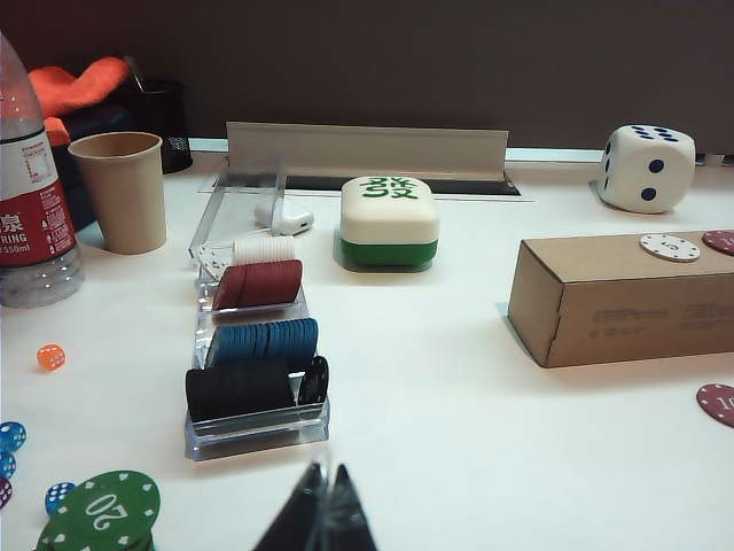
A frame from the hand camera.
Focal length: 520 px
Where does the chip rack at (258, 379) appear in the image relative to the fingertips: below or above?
above
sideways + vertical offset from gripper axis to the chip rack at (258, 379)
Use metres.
left by 0.055 m; down by 0.103 m
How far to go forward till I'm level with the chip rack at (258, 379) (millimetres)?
~151 mm
